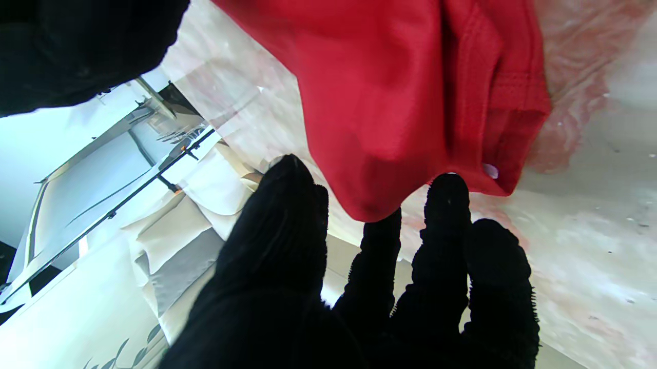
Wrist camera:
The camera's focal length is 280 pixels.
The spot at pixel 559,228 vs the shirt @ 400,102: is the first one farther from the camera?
yes
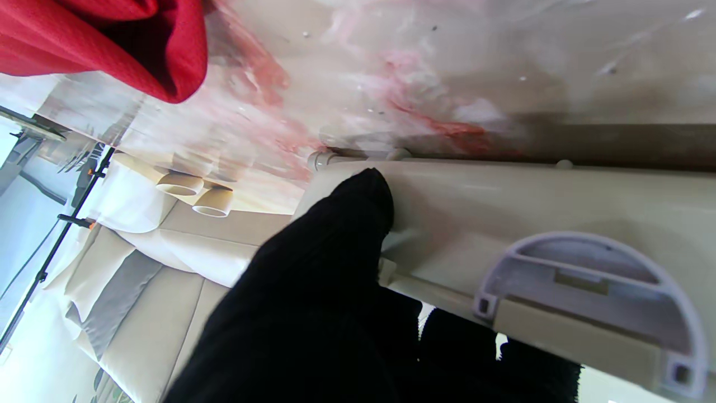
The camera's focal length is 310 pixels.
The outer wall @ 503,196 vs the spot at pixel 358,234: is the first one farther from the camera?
yes
